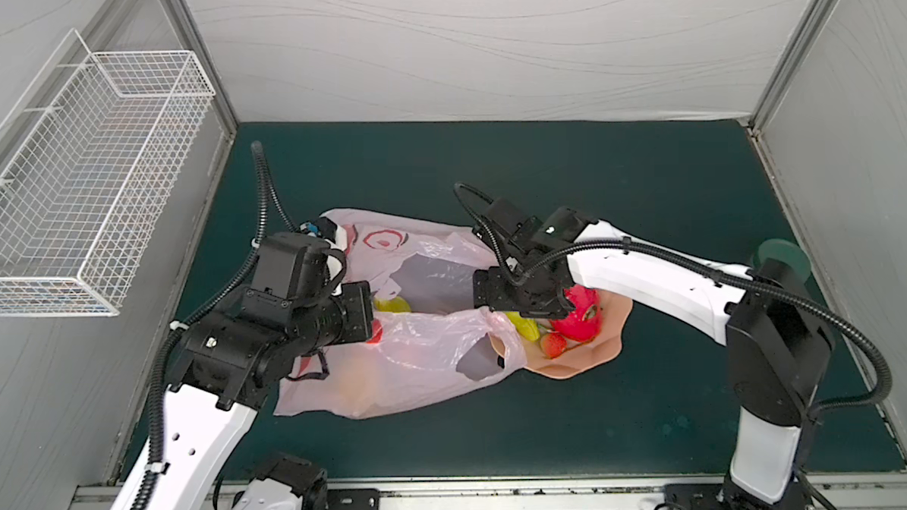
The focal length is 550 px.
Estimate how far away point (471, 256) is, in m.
0.839
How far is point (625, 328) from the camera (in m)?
0.880
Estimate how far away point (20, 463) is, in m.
0.678
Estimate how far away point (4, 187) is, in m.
0.629
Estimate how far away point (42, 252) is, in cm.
65.8
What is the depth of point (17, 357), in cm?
68.1
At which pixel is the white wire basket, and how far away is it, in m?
(61, 208), 0.700 m
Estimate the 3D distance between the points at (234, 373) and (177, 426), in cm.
5.4
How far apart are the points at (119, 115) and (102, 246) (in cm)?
30.0
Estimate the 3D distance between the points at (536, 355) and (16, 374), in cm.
68.7
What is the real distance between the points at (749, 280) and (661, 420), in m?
0.431
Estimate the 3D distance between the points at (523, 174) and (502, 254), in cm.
49.5
